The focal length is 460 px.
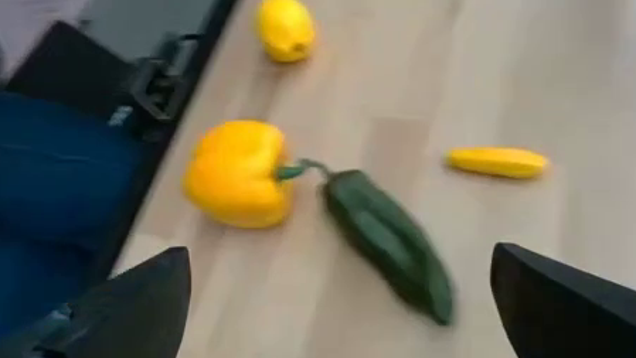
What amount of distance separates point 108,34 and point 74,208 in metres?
2.047

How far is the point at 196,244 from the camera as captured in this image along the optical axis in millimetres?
375

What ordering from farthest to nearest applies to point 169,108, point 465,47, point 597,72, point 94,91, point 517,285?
1. point 94,91
2. point 169,108
3. point 465,47
4. point 597,72
5. point 517,285

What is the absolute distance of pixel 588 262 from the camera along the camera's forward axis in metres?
0.285

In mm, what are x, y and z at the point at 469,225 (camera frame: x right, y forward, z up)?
(102, 317, -32)

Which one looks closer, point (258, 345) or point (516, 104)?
point (258, 345)

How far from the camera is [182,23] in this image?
2073 millimetres

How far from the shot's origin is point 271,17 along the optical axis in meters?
0.411

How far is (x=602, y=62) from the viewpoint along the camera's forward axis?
350 millimetres

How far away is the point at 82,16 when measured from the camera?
2389 mm

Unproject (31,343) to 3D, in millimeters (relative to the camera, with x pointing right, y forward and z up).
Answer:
(-40, 61, -23)

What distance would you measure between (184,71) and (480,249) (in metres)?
0.336

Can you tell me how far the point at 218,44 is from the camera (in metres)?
0.489

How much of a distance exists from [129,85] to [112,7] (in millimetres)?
2276

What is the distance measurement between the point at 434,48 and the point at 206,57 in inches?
9.08

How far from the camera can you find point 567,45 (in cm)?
36.6

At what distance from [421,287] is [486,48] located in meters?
0.214

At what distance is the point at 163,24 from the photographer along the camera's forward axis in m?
2.118

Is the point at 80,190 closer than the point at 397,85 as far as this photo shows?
No

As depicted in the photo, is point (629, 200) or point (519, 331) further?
point (629, 200)

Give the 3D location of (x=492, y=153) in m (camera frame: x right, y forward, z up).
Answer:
(0.119, 0.324, 0.017)

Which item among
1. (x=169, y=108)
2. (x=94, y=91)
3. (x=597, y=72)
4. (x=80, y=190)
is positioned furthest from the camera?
(x=94, y=91)

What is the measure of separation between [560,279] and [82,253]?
0.510m
